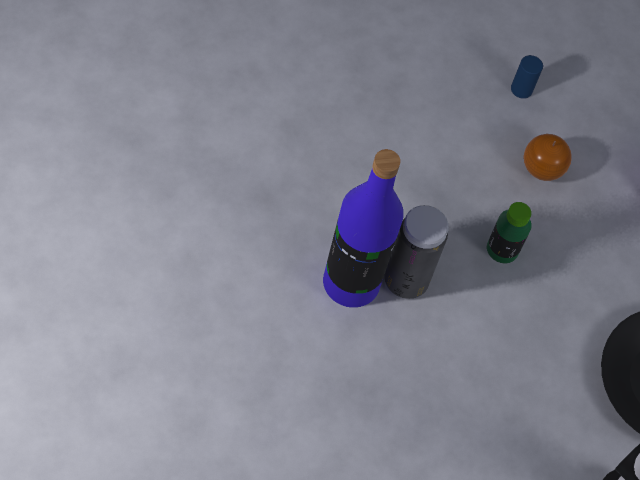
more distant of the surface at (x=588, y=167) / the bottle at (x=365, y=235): The surface at (x=588, y=167)
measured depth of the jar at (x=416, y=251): 1.84 m
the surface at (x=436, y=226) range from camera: 1.84 m
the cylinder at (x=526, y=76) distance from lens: 2.09 m
